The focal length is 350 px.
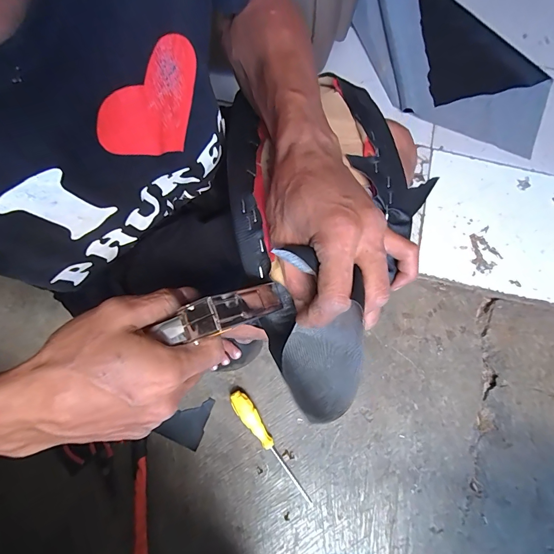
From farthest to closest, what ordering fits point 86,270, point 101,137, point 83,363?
point 86,270 > point 101,137 > point 83,363

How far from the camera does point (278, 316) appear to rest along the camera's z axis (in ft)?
0.945

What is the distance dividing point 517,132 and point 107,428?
37.52 inches

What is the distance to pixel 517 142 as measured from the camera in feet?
2.565

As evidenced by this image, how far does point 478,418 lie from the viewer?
2.105 ft

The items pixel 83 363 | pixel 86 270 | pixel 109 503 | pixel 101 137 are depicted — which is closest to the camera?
pixel 83 363

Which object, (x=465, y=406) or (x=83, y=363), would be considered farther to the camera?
(x=465, y=406)

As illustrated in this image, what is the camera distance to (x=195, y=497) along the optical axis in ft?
1.908

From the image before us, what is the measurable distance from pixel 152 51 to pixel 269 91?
0.322 feet

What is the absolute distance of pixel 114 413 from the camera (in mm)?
221

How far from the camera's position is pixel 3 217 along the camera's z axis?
0.235 metres

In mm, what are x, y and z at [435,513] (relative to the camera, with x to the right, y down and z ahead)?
(265, 394, 590)

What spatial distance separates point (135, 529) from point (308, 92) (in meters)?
0.656

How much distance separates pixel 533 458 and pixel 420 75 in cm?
81.9

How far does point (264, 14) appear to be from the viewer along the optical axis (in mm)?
319

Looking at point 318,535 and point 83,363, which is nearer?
point 83,363

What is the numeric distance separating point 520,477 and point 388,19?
1.009 meters

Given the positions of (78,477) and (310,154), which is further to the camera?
(78,477)

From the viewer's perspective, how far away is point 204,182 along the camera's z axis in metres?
0.390

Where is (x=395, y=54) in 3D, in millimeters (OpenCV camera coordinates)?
(277, -521, 828)

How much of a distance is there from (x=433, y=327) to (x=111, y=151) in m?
0.628

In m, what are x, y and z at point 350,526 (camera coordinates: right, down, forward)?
(0.121, 0.411, 0.583)

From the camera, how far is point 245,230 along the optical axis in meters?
0.298
